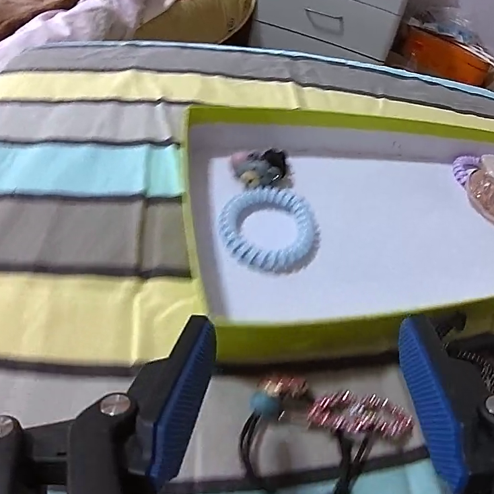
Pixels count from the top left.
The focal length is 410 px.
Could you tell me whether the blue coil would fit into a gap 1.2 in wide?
nope
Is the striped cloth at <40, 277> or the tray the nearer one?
striped cloth
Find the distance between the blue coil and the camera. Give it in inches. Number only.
8.3
